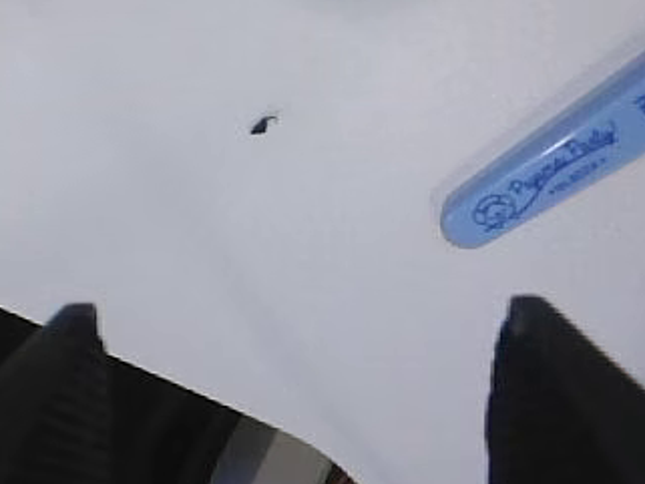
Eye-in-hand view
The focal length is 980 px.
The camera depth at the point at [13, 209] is 283 mm.
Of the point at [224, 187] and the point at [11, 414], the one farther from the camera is the point at [224, 187].
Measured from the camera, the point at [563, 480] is 97 mm away.
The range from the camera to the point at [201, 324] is 289 mm.
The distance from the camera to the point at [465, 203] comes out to 248 mm.
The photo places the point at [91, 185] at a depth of 274 mm.
